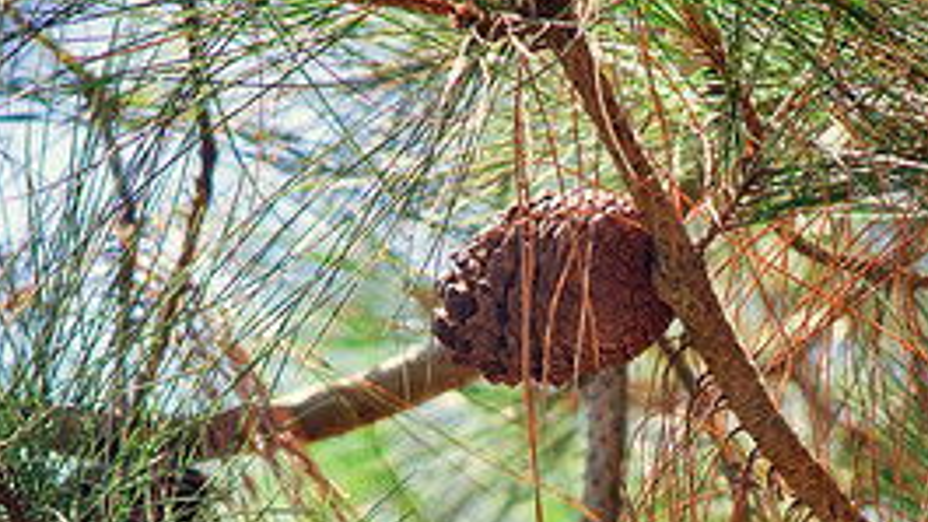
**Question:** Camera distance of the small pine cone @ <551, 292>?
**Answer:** Roughly 87.5 centimetres.

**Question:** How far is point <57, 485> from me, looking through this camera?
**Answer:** It's roughly 92.3 centimetres from the lens.

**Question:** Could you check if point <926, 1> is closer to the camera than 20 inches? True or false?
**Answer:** false

